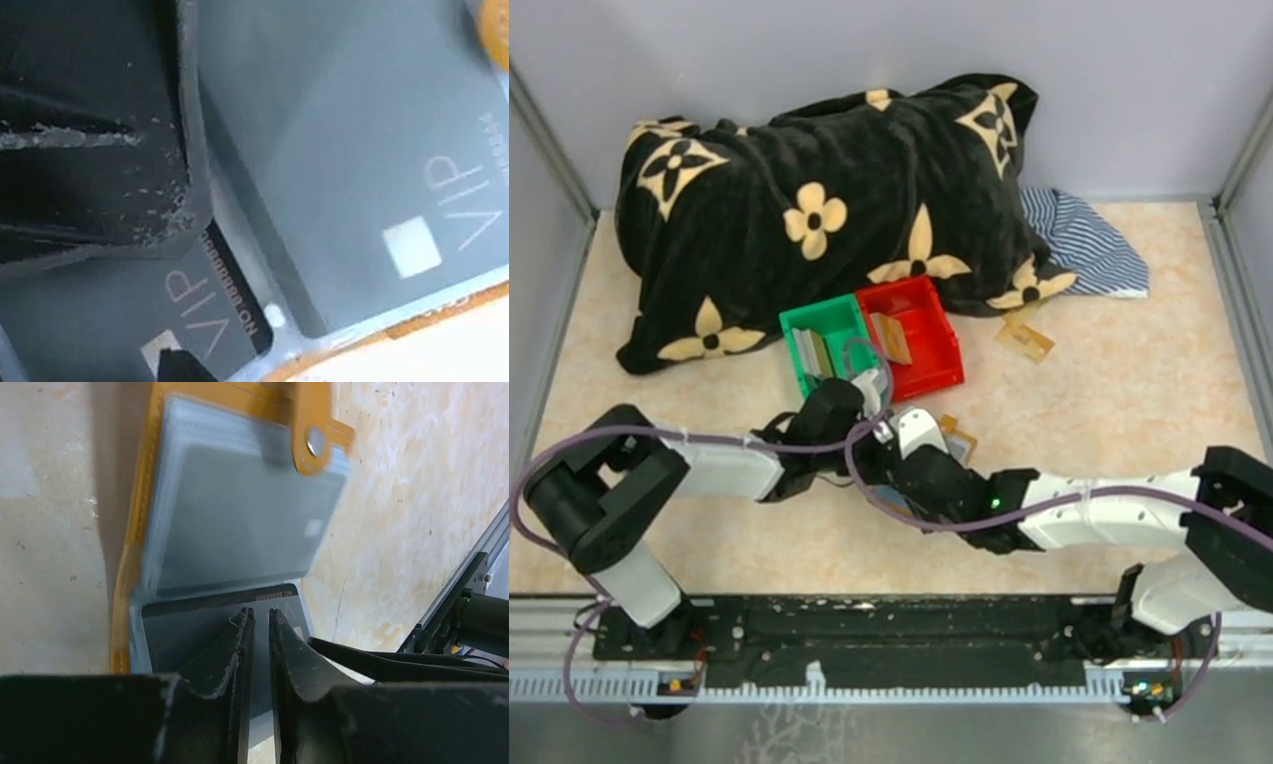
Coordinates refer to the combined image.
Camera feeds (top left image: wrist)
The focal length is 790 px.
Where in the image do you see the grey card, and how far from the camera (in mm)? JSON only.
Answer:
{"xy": [373, 87], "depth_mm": 159}

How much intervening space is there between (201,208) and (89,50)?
45 millimetres

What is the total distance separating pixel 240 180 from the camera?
0.164m

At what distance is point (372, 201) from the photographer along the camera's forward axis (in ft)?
0.533

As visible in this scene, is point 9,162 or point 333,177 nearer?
point 9,162

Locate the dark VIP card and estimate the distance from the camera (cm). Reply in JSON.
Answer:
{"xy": [136, 342], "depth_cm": 15.5}

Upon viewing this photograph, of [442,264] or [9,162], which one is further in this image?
[442,264]

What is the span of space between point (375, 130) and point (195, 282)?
0.046m

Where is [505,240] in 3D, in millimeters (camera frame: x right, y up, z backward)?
(48, -10, -164)

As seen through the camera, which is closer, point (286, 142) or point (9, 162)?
point (9, 162)

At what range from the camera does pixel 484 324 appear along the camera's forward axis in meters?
0.190

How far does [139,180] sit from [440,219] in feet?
0.223

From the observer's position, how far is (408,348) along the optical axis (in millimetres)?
187

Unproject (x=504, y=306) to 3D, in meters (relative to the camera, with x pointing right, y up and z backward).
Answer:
(0.056, -0.027, -0.191)

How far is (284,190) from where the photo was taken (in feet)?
0.535

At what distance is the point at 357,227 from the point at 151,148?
0.059m

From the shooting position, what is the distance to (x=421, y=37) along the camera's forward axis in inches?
6.20

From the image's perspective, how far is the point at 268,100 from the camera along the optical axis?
16.0cm

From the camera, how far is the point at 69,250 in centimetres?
12.0
